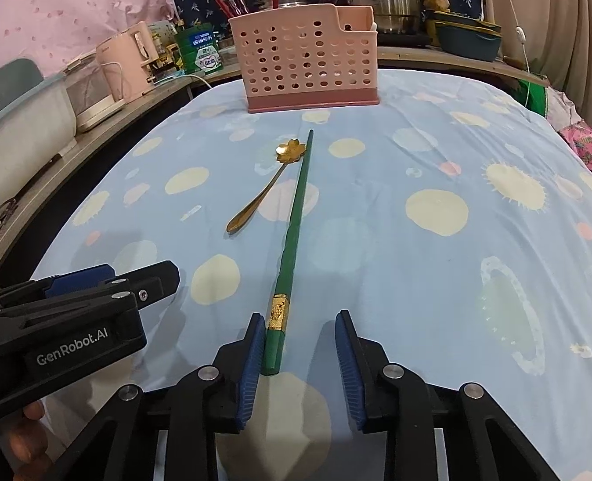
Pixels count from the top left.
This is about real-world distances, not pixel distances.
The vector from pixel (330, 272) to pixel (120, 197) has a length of 25.5 cm.
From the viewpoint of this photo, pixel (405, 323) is 11.8 cm away.
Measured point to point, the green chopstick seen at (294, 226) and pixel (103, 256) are 16.9 cm apart.
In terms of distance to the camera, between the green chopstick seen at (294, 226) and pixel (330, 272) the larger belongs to the green chopstick seen at (294, 226).
